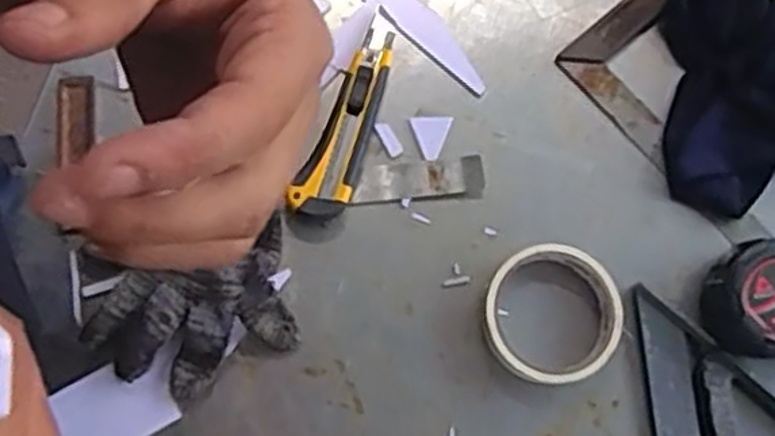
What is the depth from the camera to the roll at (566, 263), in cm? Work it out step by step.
Edges: (553, 242), (553, 387)
Physical span parallel to the image plane ≈ 9.7 cm
Span in pixels = 387 - 242 = 145 px
Focal length ≈ 890 px
Depth = focal length * physical span / span in pixels = 890 * 9.7 / 145 = 59.5 cm
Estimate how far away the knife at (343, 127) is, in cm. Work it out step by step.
Edges: (393, 33), (304, 221)
Physical span parallel to the image plane ≈ 14.8 cm
Span in pixels = sqrt((393 - 304)^2 + (221 - 33)^2) = 208 px
Depth = focal length * physical span / span in pixels = 890 * 14.8 / 208 = 63.3 cm
